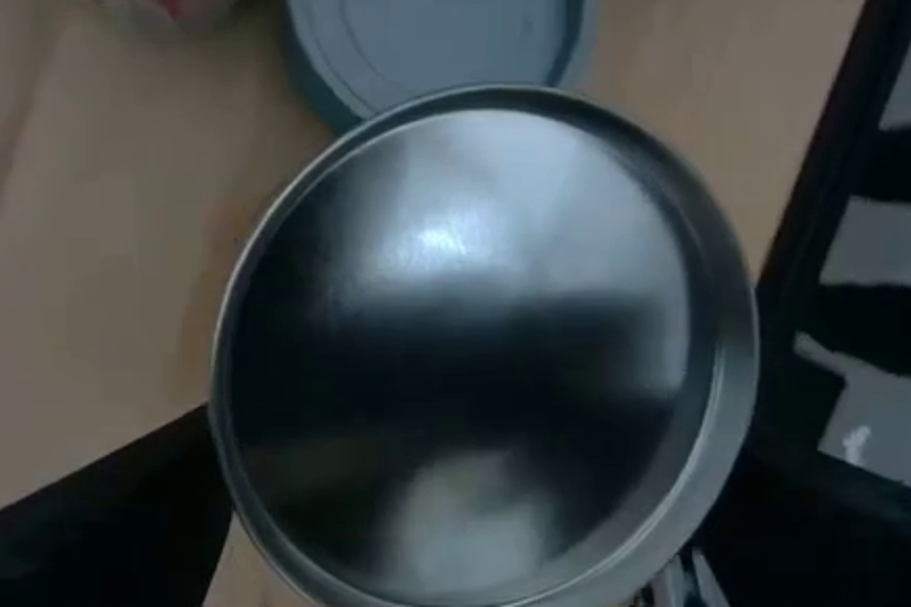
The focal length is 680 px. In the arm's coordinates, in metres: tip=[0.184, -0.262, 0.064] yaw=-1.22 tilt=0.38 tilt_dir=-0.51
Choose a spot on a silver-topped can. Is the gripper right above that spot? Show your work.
Silver-topped can: pixel (484, 355)
Where the gripper would land: (467, 437)
Error right in the picture ≈ -0.007 m, ignoring height (the point only appears right of the landing spot because of the viewpoint)
Error up in the picture ≈ 0.018 m
Picture right, in the arm's axes = (cos(yaw), sin(yaw)) = (cos(-1.22), sin(-1.22)) = (0.344, -0.939)
Picture up, in the arm's axes = (-sin(yaw), cos(yaw)) = (0.939, 0.344)
Move = error right × picture right + error up × picture up = -0.007 × (0.344, -0.939) + 0.018 × (0.939, 0.344) = (0.014, 0.013) m
New position = tip + move = (0.184, -0.262) + (0.014, 0.013) = (0.198, -0.249) m
Length of the move = √(0.014² + 0.013²) = 0.019 m
Lined up (within 0.02 m)? 0.019 < 0.02, so yes
